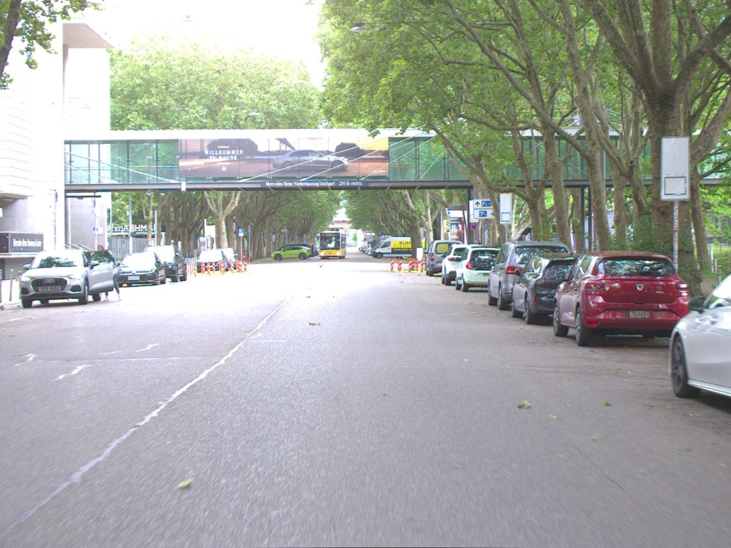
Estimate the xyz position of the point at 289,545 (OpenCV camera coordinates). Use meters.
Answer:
(-0.39, 1.40, 8.14)

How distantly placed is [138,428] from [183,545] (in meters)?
5.26

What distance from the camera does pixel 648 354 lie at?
76.4 ft

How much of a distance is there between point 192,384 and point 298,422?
3823mm

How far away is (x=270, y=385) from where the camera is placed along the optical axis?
683 inches

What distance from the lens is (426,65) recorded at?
1964 inches

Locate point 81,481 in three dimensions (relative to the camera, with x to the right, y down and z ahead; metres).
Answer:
(-1.85, 1.34, 10.19)

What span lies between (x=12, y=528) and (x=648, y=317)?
16672 mm

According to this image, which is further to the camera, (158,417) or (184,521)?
(158,417)

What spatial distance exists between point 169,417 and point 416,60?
36.7 metres

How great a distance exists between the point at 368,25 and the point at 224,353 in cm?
3255

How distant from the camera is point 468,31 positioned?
52.9m

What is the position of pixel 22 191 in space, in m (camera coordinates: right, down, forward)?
(-16.59, -3.97, 75.85)

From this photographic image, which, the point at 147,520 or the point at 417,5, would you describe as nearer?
the point at 147,520

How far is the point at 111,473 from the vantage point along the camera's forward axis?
10.6 m

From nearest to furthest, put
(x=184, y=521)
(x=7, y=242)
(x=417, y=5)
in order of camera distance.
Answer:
(x=184, y=521)
(x=417, y=5)
(x=7, y=242)

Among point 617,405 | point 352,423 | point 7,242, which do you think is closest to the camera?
point 352,423

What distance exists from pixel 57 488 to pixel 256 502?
4.47ft

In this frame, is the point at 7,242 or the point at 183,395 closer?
the point at 183,395

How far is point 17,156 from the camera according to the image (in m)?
75.7

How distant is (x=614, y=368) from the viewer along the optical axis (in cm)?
2043

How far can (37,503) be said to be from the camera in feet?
30.7

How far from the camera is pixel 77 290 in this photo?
4372 cm
